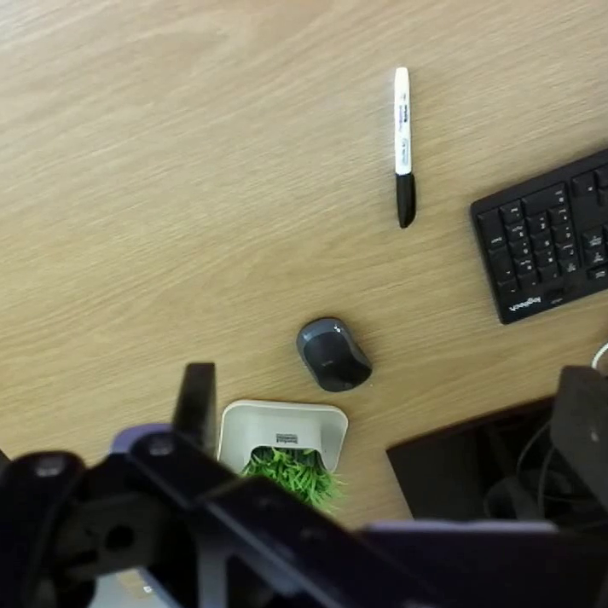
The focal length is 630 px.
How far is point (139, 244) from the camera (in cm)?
58.7
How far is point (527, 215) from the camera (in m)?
0.56
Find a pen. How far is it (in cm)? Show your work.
Position in the image: (403, 141)
Opposite edges: (400, 67), (407, 226)
Size in the image = √((407 - 400)² + (226 - 67)²) = 159 px
Real size ≈ 13.8 cm
Depth = focal length · real size / size in the image = 630 · 13.8 / 159 = 54.7 cm
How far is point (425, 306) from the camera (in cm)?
63.9
